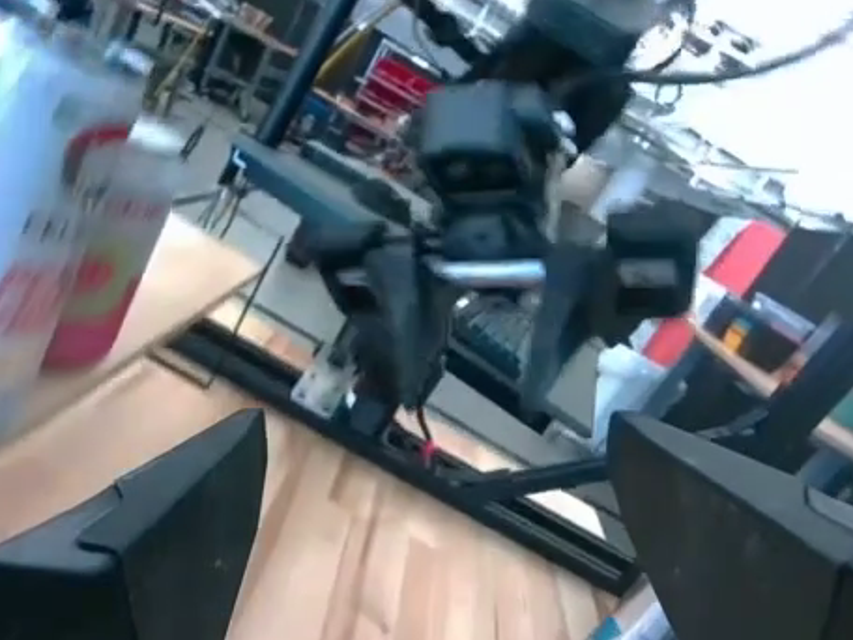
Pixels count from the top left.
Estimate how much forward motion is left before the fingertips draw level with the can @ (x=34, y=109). About 97mm along the axis.
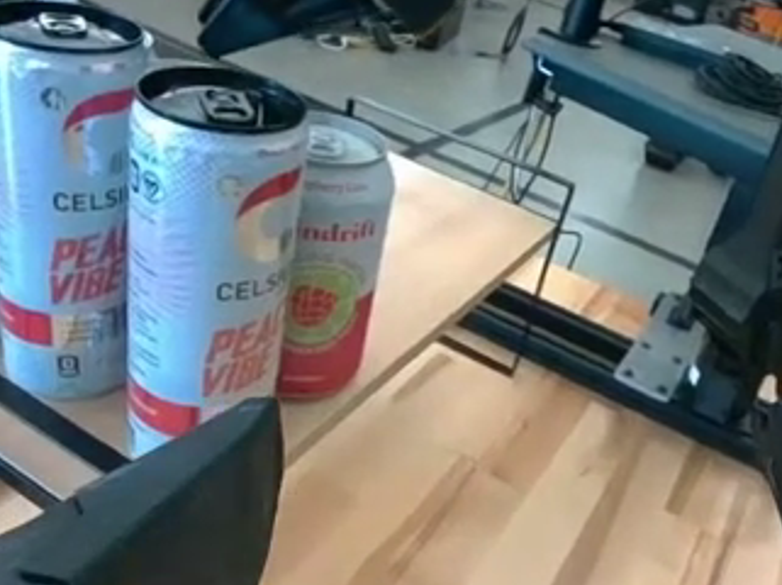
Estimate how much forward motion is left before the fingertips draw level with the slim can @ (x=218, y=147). About 141mm along the axis.
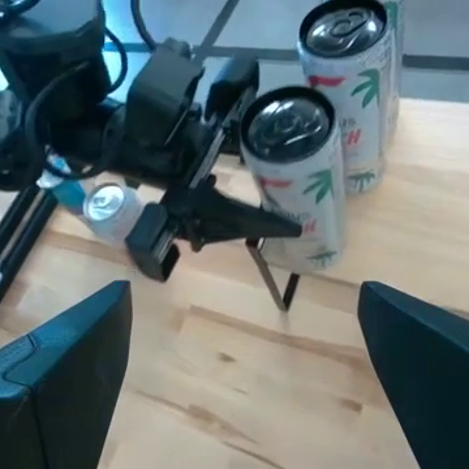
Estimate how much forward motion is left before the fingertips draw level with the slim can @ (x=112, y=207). About 378mm along the axis.
